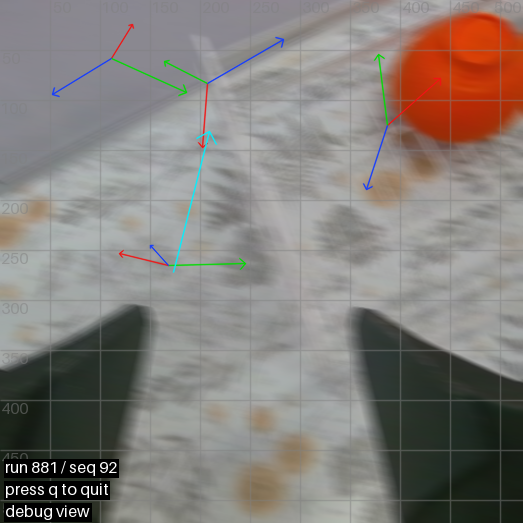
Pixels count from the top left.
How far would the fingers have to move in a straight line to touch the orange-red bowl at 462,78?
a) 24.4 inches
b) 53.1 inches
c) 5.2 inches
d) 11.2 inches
d)
